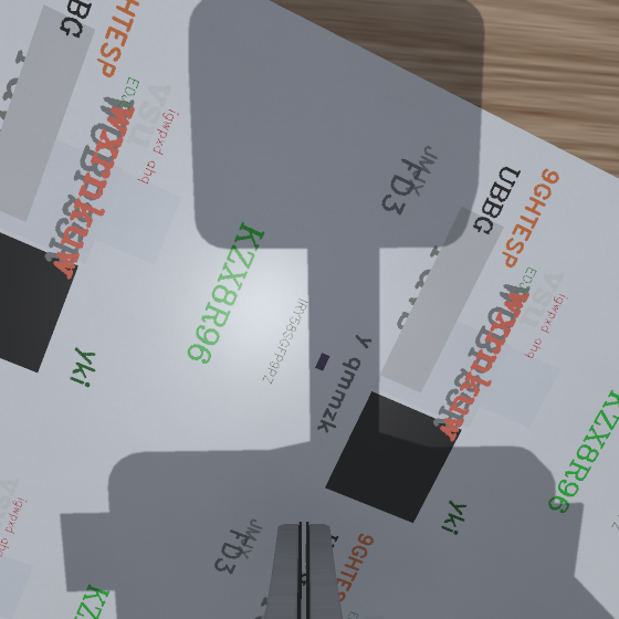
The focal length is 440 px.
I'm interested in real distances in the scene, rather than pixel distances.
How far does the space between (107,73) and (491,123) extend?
83 millimetres

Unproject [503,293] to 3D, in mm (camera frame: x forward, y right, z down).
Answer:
(104, 45, -4)

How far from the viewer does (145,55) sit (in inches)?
3.67

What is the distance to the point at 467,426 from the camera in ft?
0.357

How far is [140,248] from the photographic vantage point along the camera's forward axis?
99 mm

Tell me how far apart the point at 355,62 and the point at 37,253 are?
0.081 metres

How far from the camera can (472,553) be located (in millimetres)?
114

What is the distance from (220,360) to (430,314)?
0.050 meters

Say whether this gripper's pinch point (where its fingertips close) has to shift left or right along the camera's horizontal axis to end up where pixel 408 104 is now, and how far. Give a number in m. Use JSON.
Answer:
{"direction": "right", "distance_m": 0.023}

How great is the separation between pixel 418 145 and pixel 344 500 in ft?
0.282

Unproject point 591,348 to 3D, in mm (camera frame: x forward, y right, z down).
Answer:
(107, 68, 9)

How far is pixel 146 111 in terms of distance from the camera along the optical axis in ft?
0.312

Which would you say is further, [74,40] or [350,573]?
[350,573]

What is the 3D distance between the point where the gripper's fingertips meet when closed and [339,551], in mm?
19

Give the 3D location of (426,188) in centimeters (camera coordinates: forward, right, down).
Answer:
(10.0, 2.6, -2.7)

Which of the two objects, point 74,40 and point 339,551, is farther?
point 339,551

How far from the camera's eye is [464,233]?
102 millimetres

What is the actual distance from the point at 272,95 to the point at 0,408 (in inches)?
3.72

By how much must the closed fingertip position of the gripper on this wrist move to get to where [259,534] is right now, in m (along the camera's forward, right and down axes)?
(0.012, -0.011, 0.006)

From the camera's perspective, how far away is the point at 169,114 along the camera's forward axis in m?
0.095

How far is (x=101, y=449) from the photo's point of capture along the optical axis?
10.6 centimetres

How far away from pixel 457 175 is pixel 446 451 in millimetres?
66

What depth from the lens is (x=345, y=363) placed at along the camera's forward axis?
10.5 centimetres
